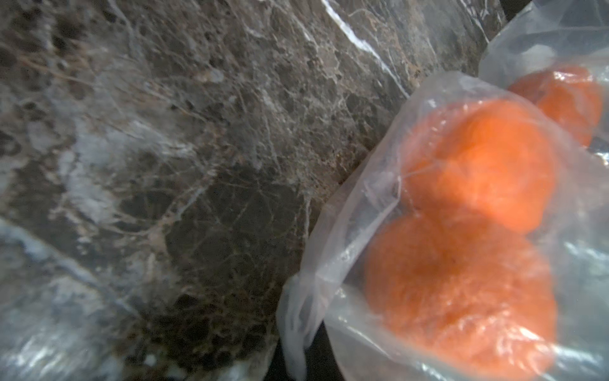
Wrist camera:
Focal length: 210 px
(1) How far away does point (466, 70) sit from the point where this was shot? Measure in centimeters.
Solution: 22.9 centimetres
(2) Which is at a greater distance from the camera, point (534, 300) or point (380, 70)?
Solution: point (380, 70)
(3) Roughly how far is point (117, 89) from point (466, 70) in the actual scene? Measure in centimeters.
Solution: 30.0 centimetres
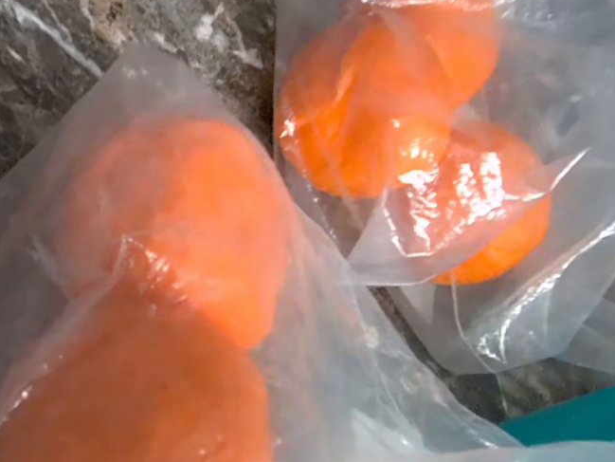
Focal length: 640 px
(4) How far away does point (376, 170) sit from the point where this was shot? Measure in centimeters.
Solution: 27.0 centimetres
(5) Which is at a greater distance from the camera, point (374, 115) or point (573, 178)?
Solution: point (573, 178)
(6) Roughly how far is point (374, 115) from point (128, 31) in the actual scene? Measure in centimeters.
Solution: 10.1 centimetres
